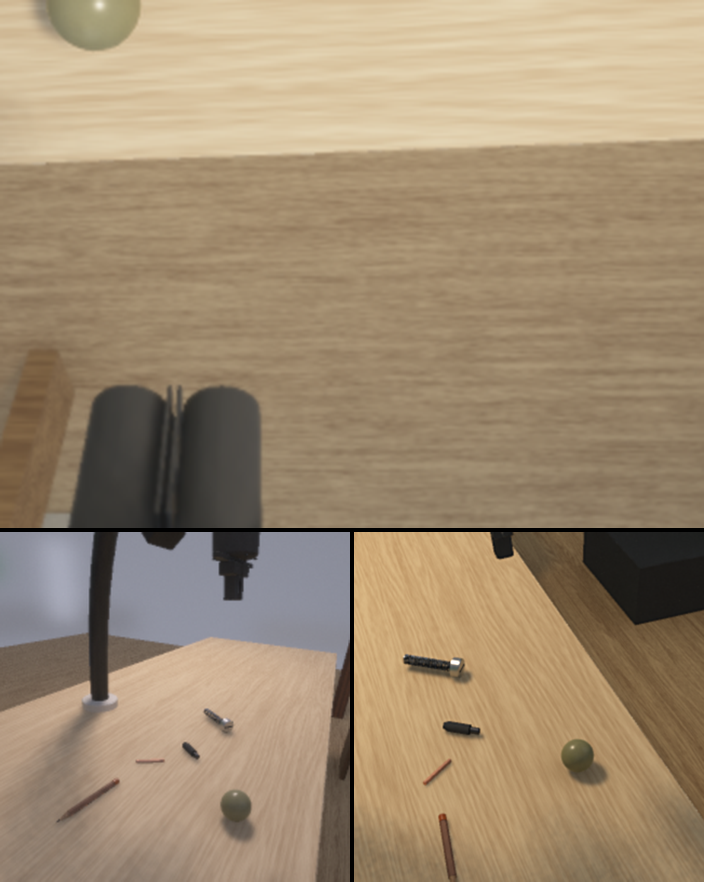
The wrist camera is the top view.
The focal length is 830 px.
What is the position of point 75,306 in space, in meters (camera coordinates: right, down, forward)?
(-0.597, 0.093, 1.757)

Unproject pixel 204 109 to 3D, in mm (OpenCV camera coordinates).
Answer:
(-78, -81, 432)

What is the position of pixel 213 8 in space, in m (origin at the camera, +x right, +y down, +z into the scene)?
(-0.066, -0.123, 0.389)

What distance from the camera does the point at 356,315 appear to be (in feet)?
5.916

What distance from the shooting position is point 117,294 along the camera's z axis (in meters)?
1.733

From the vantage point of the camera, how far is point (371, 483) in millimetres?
2307

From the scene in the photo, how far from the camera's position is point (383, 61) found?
1.364ft

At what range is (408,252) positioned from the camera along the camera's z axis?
5.473 ft

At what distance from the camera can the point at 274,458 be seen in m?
2.214

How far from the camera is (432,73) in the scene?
0.422m

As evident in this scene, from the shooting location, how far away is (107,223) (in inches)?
62.35

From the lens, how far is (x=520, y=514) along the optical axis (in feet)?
7.991
